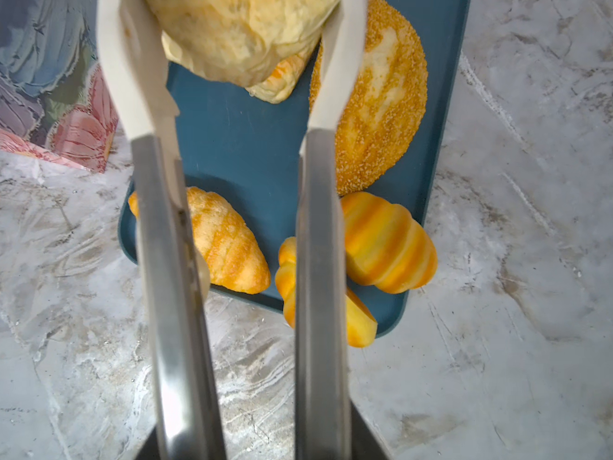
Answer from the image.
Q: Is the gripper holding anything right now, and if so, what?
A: Yes, it appears to be holding a pale yellow, bread-like item between its fingers.
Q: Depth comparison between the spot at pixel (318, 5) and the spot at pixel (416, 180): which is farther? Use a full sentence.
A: Between the spot at pixel (318, 5) and the spot at pixel (416, 180), the greater distance from the camera belongs to the spot at pixel (416, 180).
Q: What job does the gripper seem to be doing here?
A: It seems to be picking up or placing bread-like items on a blue tray.
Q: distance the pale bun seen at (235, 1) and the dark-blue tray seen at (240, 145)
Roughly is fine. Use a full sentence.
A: The estimated distance from the dark-blue tray seen at (240, 145) to the pale bun seen at (235, 1) is 9 inches.
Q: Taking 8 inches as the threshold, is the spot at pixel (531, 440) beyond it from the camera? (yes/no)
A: Yes
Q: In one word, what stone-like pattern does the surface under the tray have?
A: Marbled
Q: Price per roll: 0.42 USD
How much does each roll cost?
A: Each roll costs 0.42 USD.
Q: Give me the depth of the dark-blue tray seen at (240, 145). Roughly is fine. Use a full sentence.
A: The estimated depth of the dark-blue tray seen at (240, 145) from the camera is 12 inches.
